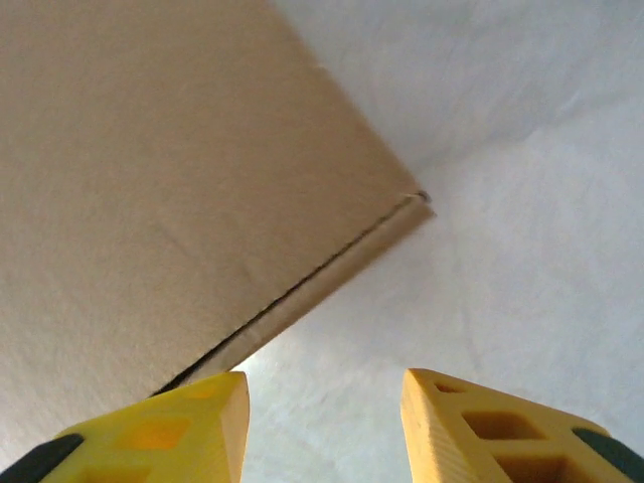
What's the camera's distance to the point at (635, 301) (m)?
0.119
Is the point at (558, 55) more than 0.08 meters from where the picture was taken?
Yes
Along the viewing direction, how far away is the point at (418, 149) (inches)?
4.8
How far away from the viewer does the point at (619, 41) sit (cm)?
10.7
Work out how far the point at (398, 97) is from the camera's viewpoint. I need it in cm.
12.1
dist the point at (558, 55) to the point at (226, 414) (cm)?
12.6
